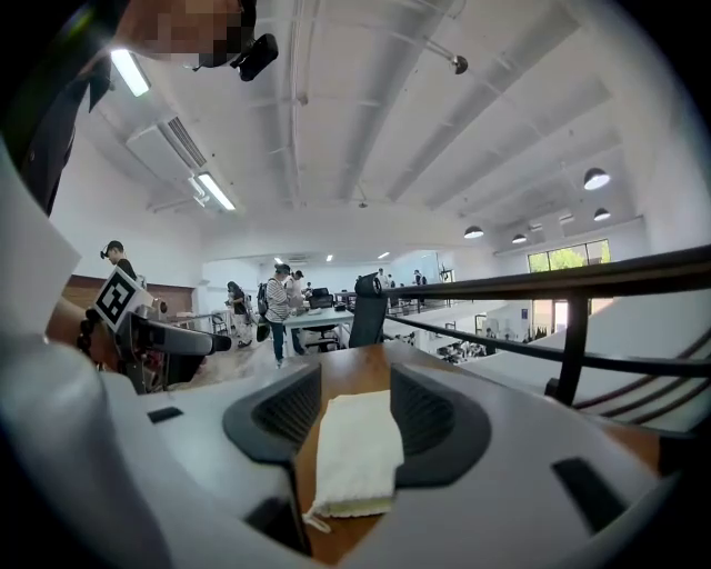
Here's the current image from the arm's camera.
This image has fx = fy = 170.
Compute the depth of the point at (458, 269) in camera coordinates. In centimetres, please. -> Close to 479.8 centimetres.
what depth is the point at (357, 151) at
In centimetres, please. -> 266.1 centimetres.
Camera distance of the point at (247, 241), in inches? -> It's 140.7 inches away.
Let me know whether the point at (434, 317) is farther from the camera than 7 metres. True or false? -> false
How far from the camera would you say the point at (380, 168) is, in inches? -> Approximately 126.5 inches.
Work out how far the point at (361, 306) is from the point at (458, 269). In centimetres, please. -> About 479.0 centimetres.
